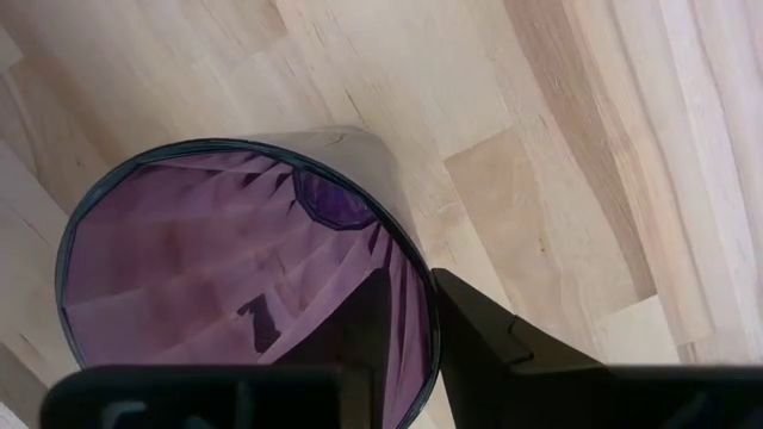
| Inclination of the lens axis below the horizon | 72 degrees |
